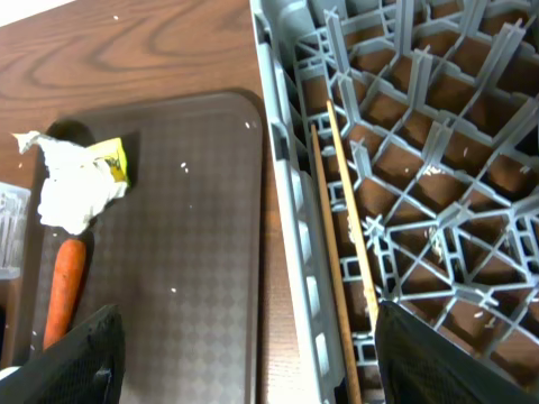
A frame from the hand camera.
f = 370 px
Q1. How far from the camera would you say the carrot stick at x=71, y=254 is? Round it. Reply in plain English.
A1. Maybe 40 centimetres.

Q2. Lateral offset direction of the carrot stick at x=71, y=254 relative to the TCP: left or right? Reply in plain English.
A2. Left for the carrot stick at x=71, y=254.

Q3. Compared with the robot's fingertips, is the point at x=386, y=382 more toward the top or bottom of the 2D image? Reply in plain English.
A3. The point at x=386, y=382 is closer to the bottom edge than the robot's fingertips.

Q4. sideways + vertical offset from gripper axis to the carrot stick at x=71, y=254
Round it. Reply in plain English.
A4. You'd move 20 centimetres left and 15 centimetres down.

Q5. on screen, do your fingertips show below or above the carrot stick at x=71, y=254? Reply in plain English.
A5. The fingertips appear below the carrot stick at x=71, y=254 in the photo.

